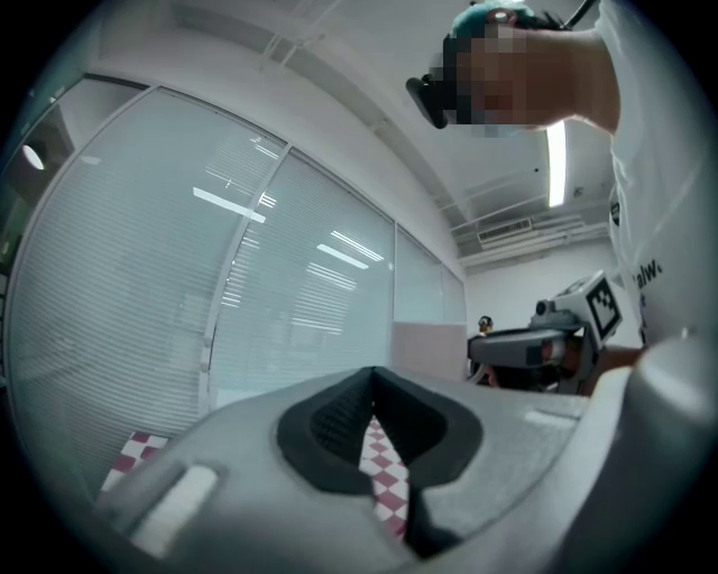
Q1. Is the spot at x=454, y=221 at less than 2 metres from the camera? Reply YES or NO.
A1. NO.

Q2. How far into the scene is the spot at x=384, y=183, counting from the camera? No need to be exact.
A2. 1.8 metres.

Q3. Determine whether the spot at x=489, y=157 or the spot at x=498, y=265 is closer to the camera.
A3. The spot at x=489, y=157.

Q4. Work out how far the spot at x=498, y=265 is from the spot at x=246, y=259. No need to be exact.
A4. 4.1 metres.

